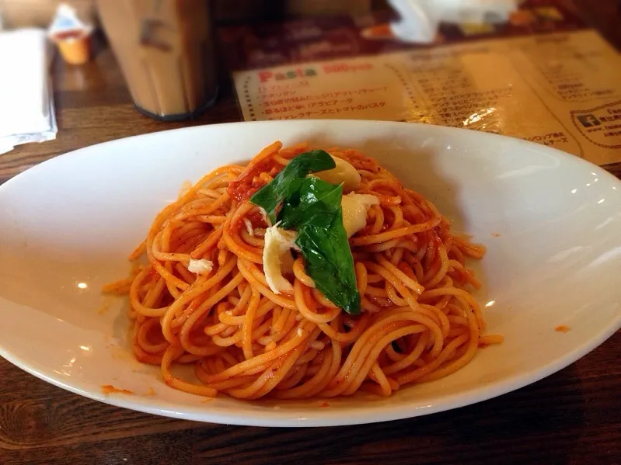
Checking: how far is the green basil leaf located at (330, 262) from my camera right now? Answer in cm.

Looks like 29 centimetres.

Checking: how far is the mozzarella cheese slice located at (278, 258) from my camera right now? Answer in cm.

Looks like 31 centimetres.

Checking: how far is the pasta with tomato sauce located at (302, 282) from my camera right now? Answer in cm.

Looks like 30 centimetres.

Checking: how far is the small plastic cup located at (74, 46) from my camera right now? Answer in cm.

Looks like 50 centimetres.

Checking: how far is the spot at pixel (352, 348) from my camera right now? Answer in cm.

Looks like 31 centimetres.

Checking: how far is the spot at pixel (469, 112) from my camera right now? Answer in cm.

Looks like 46 centimetres.

